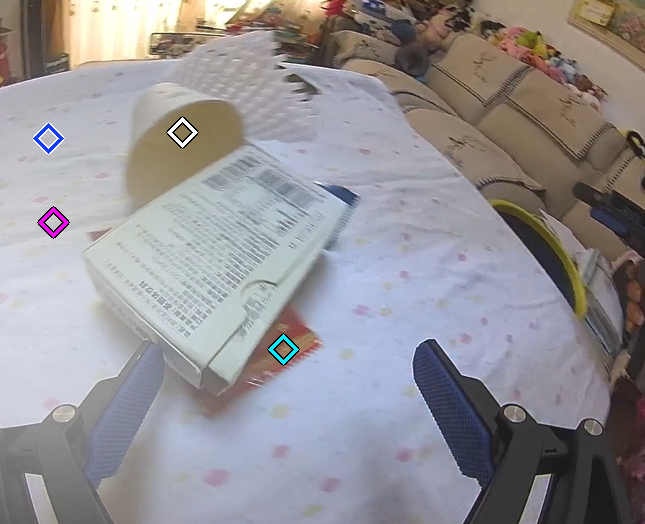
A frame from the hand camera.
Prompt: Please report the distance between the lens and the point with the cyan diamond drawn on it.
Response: 15.0 centimeters

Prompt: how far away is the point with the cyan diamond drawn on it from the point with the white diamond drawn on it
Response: 12.4 centimeters

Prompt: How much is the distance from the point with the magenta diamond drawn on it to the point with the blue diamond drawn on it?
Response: 11.6 centimeters

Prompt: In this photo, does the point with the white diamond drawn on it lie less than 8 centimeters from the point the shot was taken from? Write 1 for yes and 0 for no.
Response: 0

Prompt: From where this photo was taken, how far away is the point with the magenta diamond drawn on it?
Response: 14.6 centimeters

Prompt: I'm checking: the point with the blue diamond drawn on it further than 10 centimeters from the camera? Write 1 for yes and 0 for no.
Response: 1

